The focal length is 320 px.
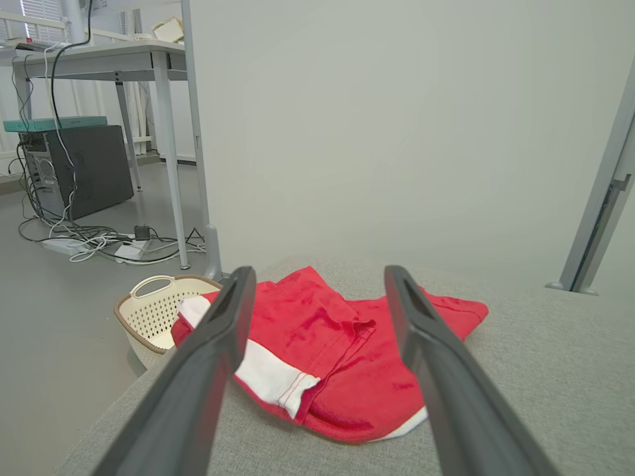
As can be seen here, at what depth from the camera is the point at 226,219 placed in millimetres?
1046

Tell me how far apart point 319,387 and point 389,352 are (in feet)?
0.26

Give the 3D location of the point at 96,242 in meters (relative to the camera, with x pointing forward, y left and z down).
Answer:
(1.507, 1.022, 0.024)

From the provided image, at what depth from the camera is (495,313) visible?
1.242 ft

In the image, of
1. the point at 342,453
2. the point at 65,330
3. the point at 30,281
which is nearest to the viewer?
the point at 342,453

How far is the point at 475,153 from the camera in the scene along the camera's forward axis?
0.72 metres

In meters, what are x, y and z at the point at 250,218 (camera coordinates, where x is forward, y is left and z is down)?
(1.010, 0.206, -0.058)

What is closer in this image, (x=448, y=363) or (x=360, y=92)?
(x=448, y=363)

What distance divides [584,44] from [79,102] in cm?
259.4

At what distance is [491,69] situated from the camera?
2.160ft

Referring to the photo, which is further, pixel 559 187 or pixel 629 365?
pixel 559 187

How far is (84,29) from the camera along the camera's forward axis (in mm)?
1329

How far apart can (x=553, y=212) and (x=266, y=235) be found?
2.468ft

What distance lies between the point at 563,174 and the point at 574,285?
0.896ft

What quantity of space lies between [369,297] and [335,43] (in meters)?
0.62

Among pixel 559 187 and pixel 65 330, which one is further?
pixel 65 330

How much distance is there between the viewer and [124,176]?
208.1 cm

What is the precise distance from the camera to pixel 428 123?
737 millimetres

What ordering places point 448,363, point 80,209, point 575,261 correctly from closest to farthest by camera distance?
point 448,363, point 575,261, point 80,209

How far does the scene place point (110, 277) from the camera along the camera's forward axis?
49.68 inches

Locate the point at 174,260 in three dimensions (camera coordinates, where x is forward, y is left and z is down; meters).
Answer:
(1.415, 0.620, 0.099)

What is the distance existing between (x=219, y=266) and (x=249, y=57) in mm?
640

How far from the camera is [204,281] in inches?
36.99
